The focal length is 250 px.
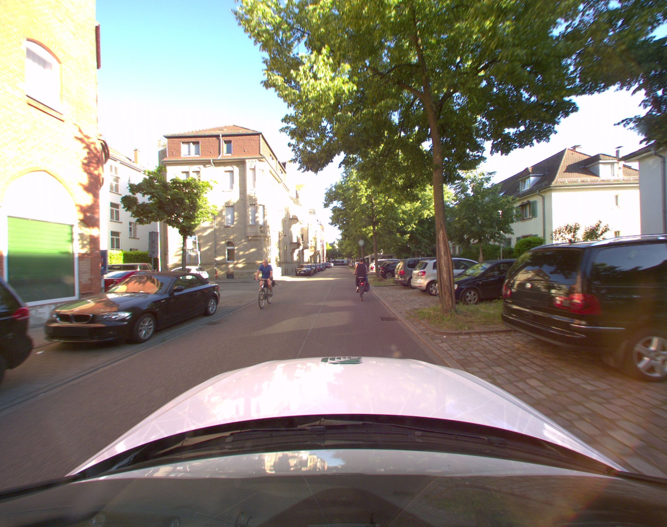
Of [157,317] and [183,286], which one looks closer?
[157,317]

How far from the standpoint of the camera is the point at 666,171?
485 inches

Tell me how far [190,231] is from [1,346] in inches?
465

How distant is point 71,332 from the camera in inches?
182

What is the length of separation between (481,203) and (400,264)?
707 cm

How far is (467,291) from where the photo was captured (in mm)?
8285

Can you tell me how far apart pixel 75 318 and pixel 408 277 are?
487 inches

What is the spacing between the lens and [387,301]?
31.4 feet

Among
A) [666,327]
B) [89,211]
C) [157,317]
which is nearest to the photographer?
[666,327]

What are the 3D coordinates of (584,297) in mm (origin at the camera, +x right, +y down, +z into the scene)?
(3092, 445, 3141)

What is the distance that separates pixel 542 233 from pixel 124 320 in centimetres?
2584

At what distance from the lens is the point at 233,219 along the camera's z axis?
25.2m

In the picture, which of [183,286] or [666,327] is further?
[183,286]

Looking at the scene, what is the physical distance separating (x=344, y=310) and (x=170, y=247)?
950 inches

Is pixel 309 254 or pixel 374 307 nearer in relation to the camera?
pixel 374 307

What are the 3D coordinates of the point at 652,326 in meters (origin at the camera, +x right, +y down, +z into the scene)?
(4.05, 0.82, 3.21)

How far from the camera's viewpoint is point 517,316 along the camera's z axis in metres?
4.15

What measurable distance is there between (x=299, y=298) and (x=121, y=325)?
6.57 m

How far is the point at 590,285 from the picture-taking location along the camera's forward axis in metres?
3.10

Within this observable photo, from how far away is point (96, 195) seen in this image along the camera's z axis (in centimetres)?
812

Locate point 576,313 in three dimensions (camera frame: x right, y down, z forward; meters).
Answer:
(2.99, 0.64, 3.13)

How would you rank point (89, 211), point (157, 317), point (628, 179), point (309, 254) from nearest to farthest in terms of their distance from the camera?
point (157, 317) < point (89, 211) < point (628, 179) < point (309, 254)

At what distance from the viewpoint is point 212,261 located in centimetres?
2483
